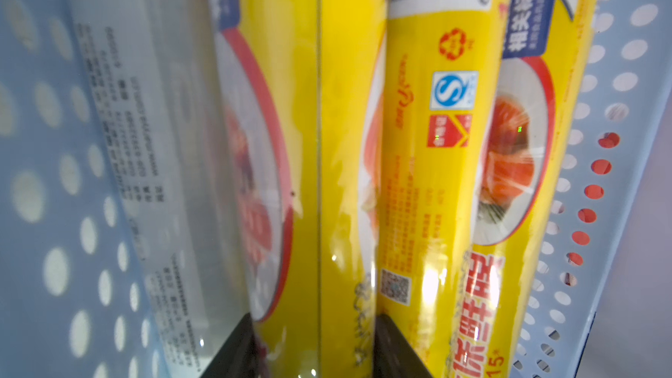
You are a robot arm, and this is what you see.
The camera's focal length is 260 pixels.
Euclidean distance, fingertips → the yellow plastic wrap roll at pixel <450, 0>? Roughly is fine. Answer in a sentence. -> The distance separating the yellow plastic wrap roll at pixel <450, 0> from the fingertips is 10 cm.
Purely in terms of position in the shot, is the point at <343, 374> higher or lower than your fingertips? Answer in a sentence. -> In the shot, the point at <343, 374> appears lower than the fingertips.
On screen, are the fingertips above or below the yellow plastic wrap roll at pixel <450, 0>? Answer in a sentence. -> In the camera image, the fingertips are below the yellow plastic wrap roll at pixel <450, 0>.
